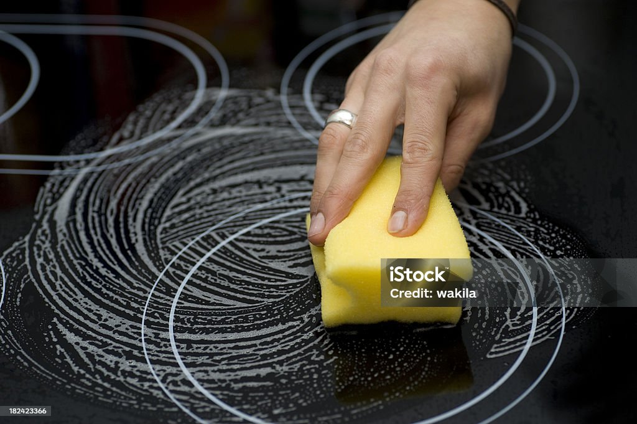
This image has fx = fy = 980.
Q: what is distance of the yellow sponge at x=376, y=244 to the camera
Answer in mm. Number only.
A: 457
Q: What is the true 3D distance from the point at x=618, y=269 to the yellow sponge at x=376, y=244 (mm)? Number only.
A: 129
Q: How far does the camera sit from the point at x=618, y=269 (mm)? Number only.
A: 493
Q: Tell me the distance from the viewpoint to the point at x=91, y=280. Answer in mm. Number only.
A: 501
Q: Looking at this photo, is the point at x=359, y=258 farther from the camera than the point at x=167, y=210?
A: No
